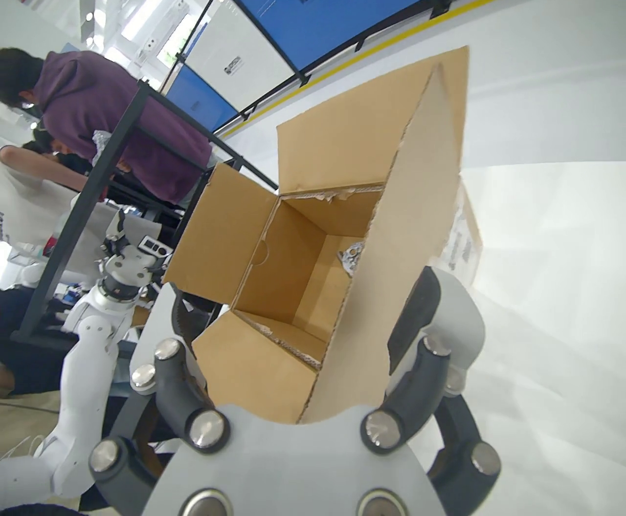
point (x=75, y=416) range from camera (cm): 40.6
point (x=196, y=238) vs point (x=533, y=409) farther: point (x=196, y=238)
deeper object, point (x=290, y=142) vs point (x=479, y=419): point (x=290, y=142)
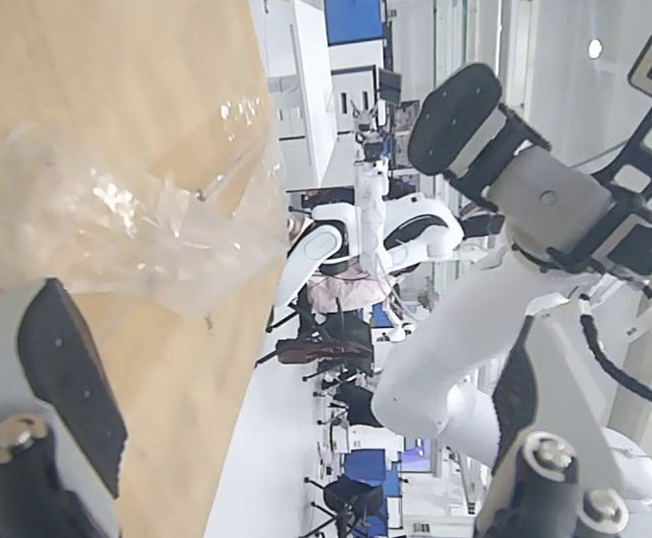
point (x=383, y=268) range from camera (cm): 186.4
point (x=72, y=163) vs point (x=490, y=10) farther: point (x=490, y=10)
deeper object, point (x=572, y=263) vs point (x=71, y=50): point (x=572, y=263)
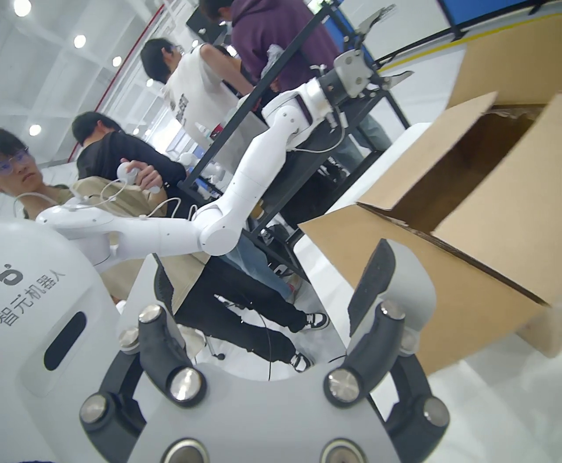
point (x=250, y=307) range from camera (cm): 101.3
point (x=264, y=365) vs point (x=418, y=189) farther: point (x=264, y=365)
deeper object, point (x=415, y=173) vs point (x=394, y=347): point (x=415, y=173)
